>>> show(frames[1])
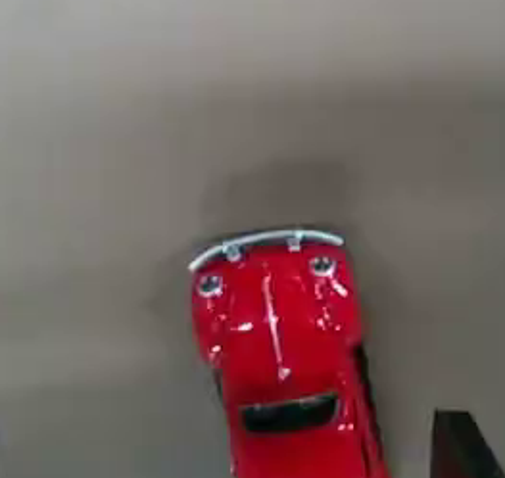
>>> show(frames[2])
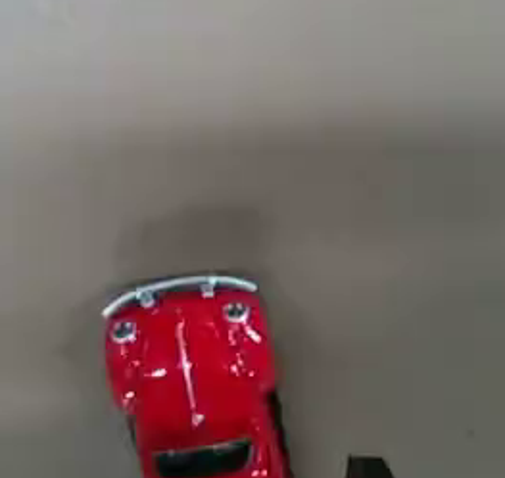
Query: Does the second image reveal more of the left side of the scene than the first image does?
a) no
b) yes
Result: a) no
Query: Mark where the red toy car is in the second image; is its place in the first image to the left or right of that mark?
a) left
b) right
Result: b) right
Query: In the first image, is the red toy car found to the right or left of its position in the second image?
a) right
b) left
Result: a) right
